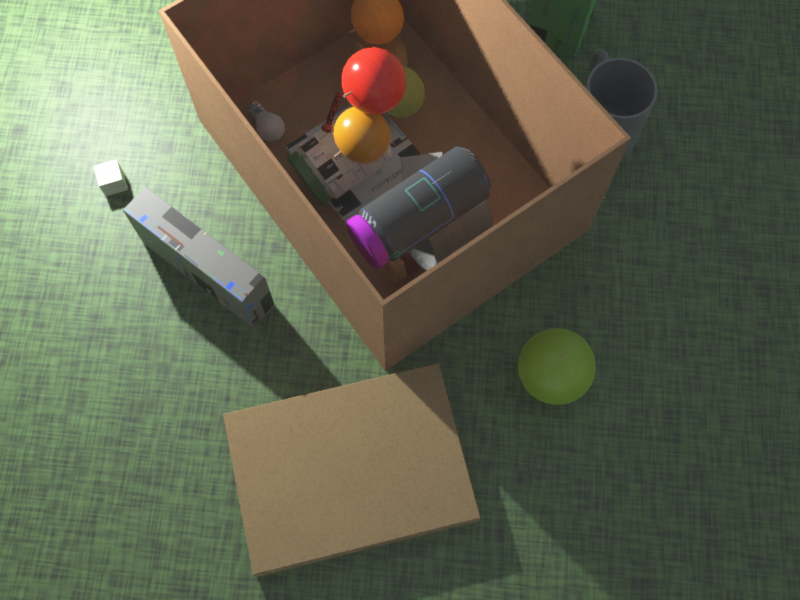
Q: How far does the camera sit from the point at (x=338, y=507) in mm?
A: Depth: 1003 millimeters.
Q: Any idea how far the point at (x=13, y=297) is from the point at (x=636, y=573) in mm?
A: My estimate is 766 millimeters.
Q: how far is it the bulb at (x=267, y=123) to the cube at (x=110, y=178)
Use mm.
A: approx 197 millimeters
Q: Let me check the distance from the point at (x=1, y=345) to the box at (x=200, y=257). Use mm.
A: approx 266 millimeters
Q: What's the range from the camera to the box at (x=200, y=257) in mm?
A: About 1035 millimeters.
